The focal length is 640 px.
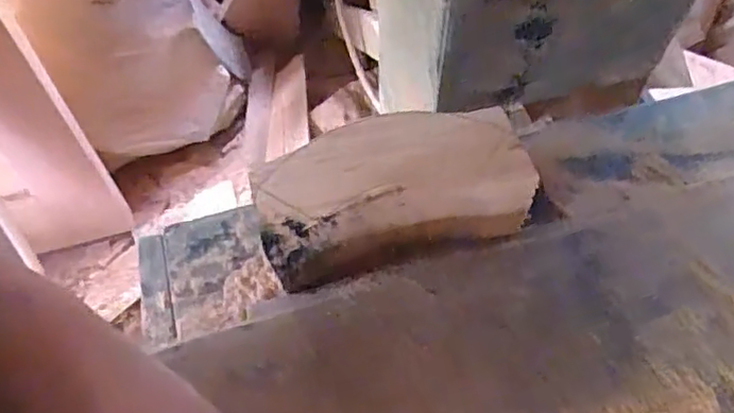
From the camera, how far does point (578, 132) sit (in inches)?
21.69

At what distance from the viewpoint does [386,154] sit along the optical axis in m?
0.435

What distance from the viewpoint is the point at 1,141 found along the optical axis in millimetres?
1195

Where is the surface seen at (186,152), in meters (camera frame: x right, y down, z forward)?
(-0.406, -0.122, 1.457)

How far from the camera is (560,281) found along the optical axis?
1.551 ft

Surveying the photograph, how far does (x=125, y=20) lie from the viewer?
1265 mm

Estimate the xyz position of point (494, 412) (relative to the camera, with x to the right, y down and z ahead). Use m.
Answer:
(0.087, 0.141, 0.438)

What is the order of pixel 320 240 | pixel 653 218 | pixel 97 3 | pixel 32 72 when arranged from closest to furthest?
pixel 320 240 < pixel 653 218 < pixel 32 72 < pixel 97 3

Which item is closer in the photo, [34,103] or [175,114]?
[34,103]

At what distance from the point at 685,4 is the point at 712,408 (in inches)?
12.14

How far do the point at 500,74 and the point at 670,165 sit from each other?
161mm

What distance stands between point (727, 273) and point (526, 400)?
0.184m

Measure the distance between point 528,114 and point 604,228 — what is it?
0.145m

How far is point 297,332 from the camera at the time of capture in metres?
0.465

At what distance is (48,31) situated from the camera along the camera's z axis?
1200 millimetres

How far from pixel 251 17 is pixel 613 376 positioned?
1.292m

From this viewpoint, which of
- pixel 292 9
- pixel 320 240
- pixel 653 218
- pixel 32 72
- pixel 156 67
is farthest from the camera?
pixel 292 9

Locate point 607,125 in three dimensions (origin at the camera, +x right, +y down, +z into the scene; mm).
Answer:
(210, -71, 552)

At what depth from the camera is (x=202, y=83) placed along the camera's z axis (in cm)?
141.3

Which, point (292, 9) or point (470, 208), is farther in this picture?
point (292, 9)

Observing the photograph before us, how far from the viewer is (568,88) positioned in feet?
1.882

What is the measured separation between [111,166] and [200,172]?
0.187 meters

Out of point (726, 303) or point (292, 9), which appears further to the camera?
point (292, 9)
